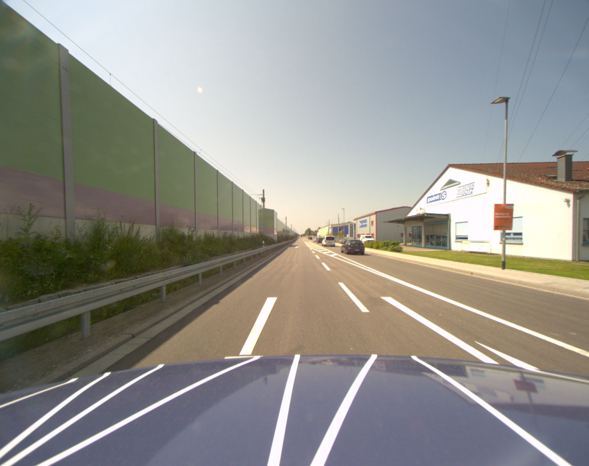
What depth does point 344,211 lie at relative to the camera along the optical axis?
48455mm

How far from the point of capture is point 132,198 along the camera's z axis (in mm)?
8661

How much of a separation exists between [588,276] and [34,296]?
17.1m

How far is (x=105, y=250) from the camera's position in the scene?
6801 mm

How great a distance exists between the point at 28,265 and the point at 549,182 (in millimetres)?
24752

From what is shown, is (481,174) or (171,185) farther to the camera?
(481,174)

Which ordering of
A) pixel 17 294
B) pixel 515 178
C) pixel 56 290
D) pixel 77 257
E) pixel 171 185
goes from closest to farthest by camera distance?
pixel 17 294, pixel 56 290, pixel 77 257, pixel 171 185, pixel 515 178

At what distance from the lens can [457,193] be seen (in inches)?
864

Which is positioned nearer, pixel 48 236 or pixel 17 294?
pixel 17 294

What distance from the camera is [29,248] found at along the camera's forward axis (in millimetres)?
5238

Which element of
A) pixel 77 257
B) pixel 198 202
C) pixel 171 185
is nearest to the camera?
pixel 77 257

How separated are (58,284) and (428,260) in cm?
1750

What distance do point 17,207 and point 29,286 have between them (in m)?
1.98

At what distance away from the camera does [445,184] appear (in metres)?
23.9

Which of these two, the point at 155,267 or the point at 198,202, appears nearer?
the point at 155,267

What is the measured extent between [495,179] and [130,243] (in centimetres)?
2398

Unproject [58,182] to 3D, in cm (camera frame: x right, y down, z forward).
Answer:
(-616, -132, 610)

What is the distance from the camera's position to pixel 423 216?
82.2ft

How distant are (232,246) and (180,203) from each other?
19.8 feet

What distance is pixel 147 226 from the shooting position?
942 cm

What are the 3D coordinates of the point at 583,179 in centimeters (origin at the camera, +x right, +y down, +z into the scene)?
(1954, -355, 1519)

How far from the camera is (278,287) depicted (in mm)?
7867

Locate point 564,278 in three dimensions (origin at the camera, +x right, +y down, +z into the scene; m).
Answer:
(10.13, 1.72, 8.30)
